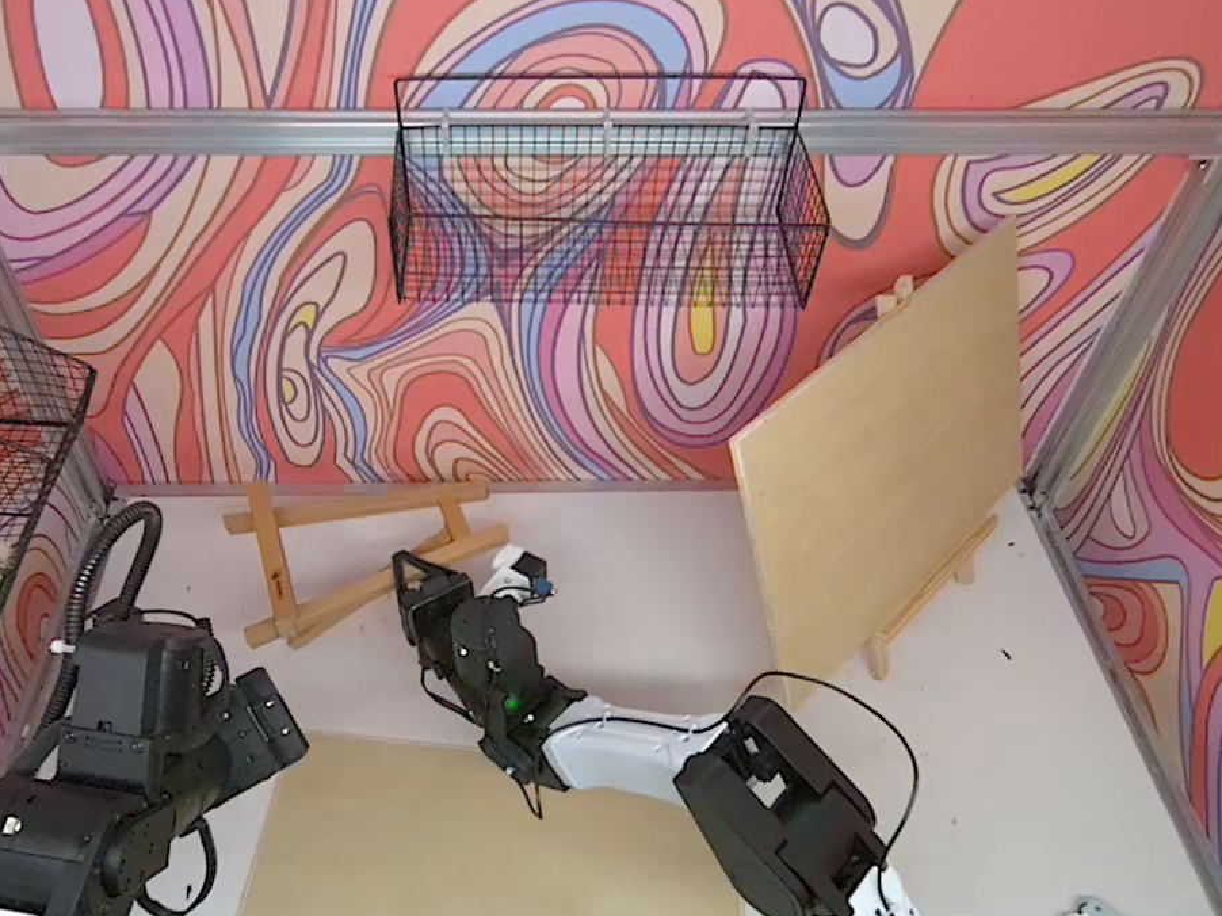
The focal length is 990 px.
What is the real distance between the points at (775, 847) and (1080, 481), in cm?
82.3
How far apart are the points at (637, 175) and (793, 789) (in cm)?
62.9
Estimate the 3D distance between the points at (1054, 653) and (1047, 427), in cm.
30.4
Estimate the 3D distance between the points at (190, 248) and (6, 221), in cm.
17.4
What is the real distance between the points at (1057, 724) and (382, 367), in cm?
82.0
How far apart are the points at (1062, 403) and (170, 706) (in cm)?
109.2
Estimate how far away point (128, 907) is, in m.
0.487
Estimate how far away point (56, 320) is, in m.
1.066
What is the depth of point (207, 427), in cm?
119.4
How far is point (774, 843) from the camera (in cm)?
63.5
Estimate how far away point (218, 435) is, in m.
1.202
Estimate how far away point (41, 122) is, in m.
0.905
